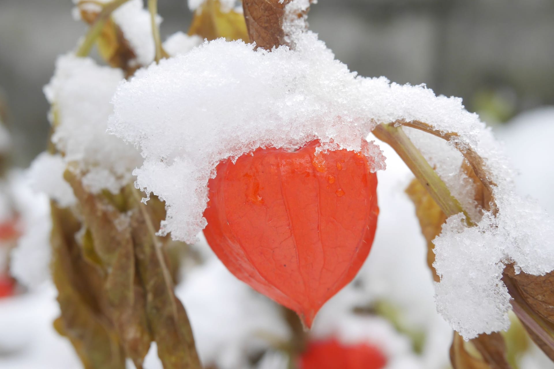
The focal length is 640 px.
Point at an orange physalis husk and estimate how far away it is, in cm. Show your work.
Position in the image: (293, 222)
Edges: (205, 227), (376, 217)
Size in the image = √((376 − 205)² + (227 − 217)²) = 171 px
Physical size ≈ 4.5 cm
Distance from the camera = focal length × physical size / size in the image = 640 × 4.5 / 171 = 16.8 cm
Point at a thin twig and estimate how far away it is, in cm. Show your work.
Position in the image: (419, 167)
Edges: (381, 123), (468, 223)
Size in the image = √((468 − 381)² + (223 − 123)²) = 133 px
Physical size ≈ 3.5 cm
Distance from the camera = focal length × physical size / size in the image = 640 × 3.5 / 133 = 16.8 cm
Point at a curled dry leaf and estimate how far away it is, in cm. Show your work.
Position in the image: (426, 218)
Edges: (415, 178), (440, 280)
Size in the image = √((440 − 415)² + (280 − 178)²) = 105 px
Physical size ≈ 3.2 cm
Distance from the camera = focal length × physical size / size in the image = 640 × 3.2 / 105 = 19.5 cm
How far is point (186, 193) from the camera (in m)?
0.17
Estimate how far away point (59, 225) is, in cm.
24.1
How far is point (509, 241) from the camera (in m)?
0.17
